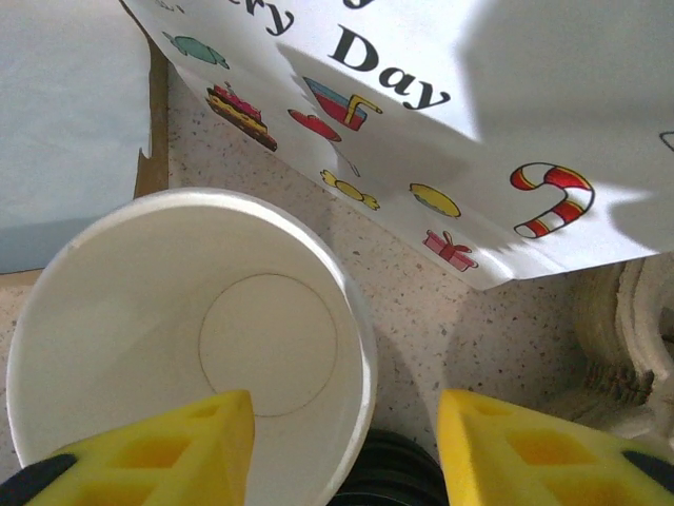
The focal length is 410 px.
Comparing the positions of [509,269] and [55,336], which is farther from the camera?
[509,269]

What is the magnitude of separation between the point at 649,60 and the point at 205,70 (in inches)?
7.18

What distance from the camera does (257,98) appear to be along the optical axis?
0.193 metres

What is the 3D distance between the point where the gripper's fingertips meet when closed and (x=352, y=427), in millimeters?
5

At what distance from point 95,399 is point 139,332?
0.027 m

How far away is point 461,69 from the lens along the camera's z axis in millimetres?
83

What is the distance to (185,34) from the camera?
16.4cm

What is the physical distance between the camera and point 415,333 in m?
0.250

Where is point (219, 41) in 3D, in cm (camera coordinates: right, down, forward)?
(-4.3, -7.8, 14.8)

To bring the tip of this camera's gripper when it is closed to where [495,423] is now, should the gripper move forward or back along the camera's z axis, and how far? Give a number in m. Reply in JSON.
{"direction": "back", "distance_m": 0.020}

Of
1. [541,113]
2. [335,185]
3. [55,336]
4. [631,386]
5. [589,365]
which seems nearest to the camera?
[541,113]

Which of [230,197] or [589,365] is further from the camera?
[589,365]

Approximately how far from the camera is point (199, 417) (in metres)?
0.077

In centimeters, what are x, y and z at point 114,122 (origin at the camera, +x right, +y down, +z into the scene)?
(-14.2, -8.5, 25.8)

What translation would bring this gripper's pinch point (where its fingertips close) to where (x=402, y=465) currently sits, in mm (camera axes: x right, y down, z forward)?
(28, 62, 97)

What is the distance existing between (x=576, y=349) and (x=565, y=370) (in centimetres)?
1.5

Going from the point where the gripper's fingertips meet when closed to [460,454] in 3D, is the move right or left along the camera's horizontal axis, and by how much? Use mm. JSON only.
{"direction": "right", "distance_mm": 21}

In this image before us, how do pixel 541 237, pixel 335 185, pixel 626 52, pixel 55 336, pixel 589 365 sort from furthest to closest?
pixel 335 185 → pixel 589 365 → pixel 541 237 → pixel 55 336 → pixel 626 52

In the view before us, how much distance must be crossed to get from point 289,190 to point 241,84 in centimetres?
8.9

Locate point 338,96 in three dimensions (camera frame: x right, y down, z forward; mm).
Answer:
(0, -48, 124)

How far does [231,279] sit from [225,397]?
9.8cm

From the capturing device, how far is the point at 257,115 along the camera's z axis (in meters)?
0.222

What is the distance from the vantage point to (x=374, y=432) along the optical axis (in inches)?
8.54

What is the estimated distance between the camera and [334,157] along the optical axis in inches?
8.30

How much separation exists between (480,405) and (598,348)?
0.146m

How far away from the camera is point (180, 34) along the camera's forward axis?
168mm
